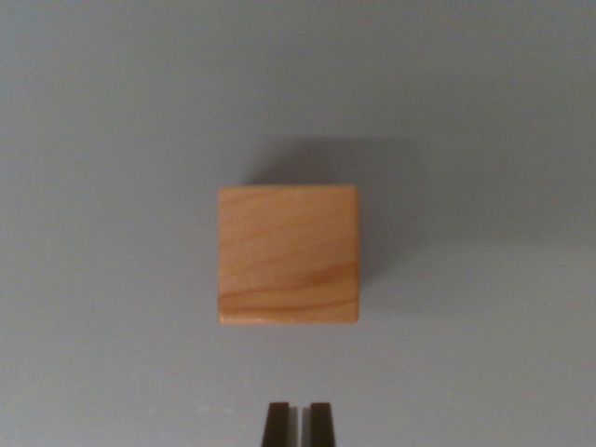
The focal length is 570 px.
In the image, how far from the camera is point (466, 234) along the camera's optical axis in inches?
8.64

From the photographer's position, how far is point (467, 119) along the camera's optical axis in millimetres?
218

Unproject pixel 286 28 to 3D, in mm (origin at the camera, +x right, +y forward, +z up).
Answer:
(-6, 217, 76)

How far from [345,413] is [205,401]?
55 millimetres

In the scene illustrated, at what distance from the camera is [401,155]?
0.22 m

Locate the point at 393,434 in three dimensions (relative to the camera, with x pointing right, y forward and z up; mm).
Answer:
(35, 221, -79)

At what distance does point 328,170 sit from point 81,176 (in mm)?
94

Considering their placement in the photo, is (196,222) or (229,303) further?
(196,222)

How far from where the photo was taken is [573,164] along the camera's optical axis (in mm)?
219

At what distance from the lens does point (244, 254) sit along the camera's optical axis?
17.7cm

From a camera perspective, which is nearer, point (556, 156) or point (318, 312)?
point (318, 312)

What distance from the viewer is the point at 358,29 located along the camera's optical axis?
0.22m

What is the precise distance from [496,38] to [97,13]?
0.15 meters

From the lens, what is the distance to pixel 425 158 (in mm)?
219

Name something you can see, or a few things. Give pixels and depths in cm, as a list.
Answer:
- wooden cube (289, 254): 17.7 cm

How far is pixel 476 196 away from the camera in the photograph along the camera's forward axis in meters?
0.22

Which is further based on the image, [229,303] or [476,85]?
[476,85]

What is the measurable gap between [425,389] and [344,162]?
0.09 meters
